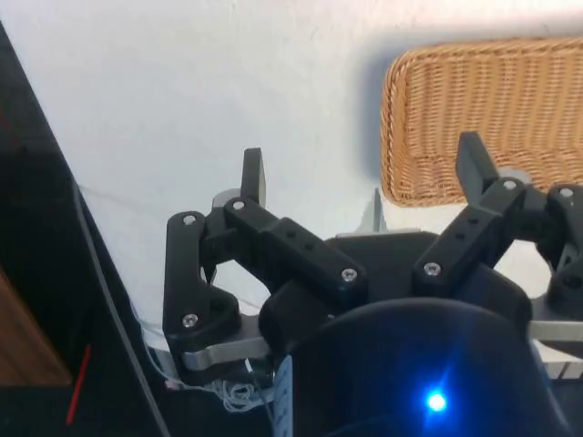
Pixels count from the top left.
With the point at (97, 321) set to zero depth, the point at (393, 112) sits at -80.5 cm.
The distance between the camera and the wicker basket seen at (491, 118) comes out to 61.1 cm.
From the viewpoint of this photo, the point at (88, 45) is 57.0 cm away.
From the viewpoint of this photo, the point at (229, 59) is 57.8 cm away.
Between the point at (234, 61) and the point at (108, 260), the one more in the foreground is the point at (234, 61).
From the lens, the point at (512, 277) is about 82.7 cm away.
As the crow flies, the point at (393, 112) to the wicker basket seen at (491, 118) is 13.2 cm.
